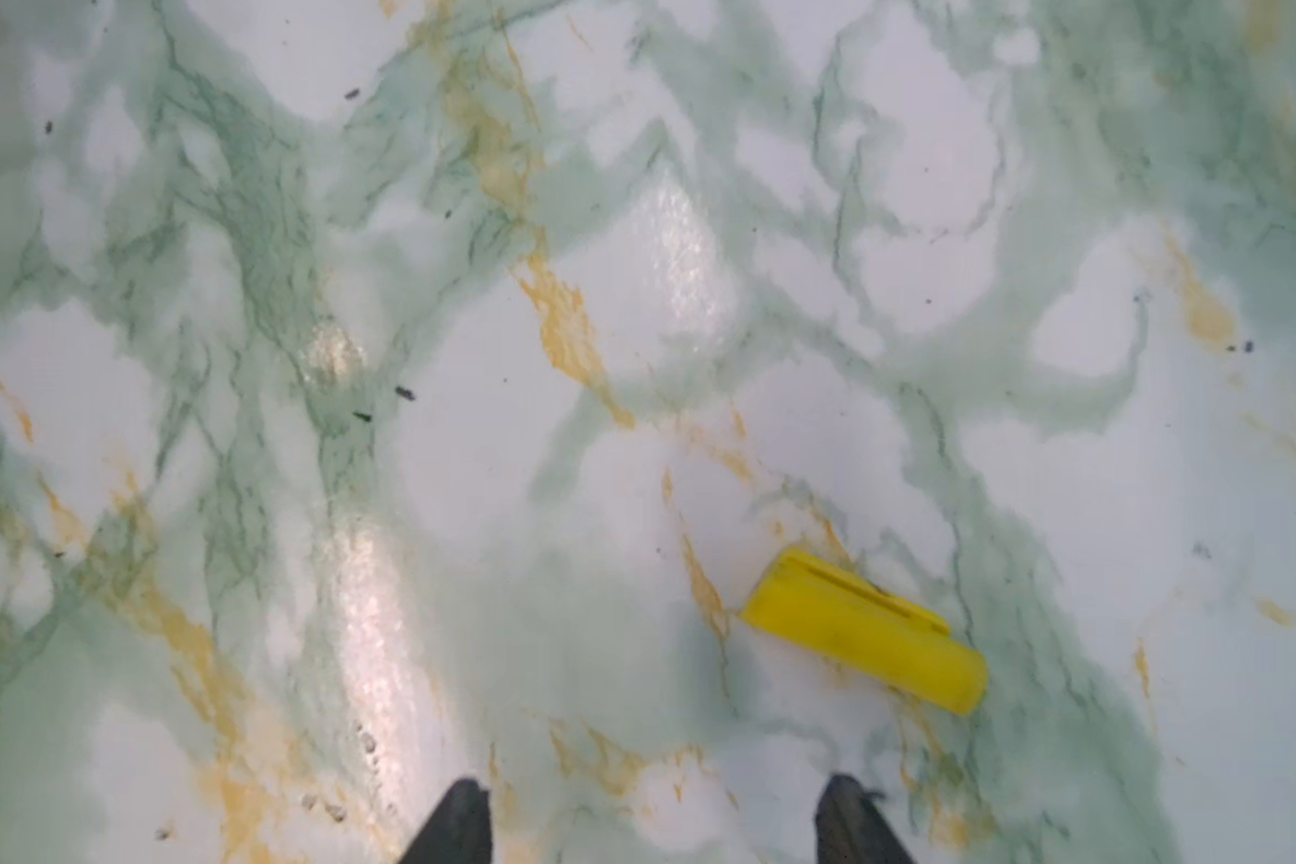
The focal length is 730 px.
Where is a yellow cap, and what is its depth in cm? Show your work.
Pixel: (866, 632)
Edges: (761, 579), (985, 687)
Apparent size = sqrt((985 - 761)^2 + (687 - 579)^2) = 249 px
True size ≈ 4.1 cm
Distance from the camera = focal length * true size / apparent size = 730 * 4.1 / 249 = 12.0 cm
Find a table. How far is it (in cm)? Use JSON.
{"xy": [223, 219], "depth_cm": 15.6}
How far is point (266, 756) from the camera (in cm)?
14.6
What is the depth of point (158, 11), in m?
0.161
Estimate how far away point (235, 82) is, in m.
0.158
